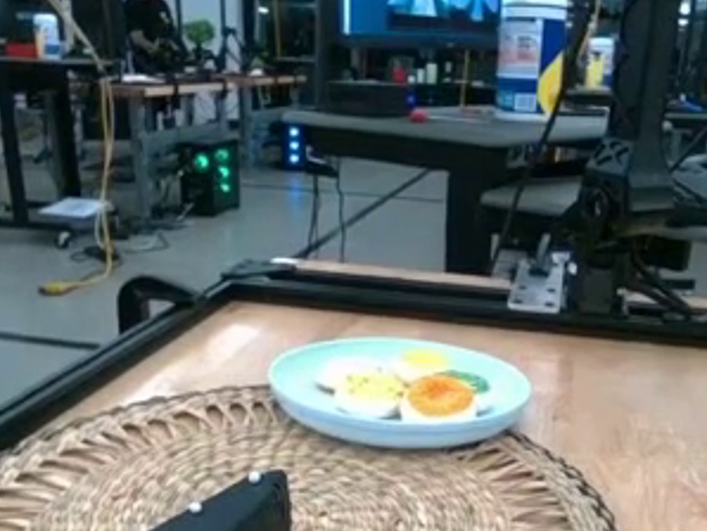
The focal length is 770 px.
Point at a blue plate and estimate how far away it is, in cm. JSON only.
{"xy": [307, 401], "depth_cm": 51.7}
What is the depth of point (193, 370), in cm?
60.4
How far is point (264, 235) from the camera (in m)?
4.201
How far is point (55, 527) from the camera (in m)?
0.395
